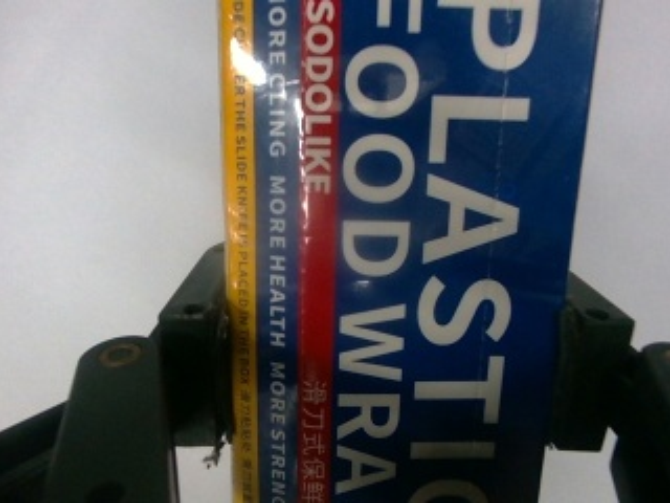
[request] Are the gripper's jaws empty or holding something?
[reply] Holding something.
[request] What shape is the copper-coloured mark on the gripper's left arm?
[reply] A ring.
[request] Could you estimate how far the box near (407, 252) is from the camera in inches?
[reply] The depth is 2.4 inches.
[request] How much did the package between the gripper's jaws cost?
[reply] I can't tell its price from the photo.
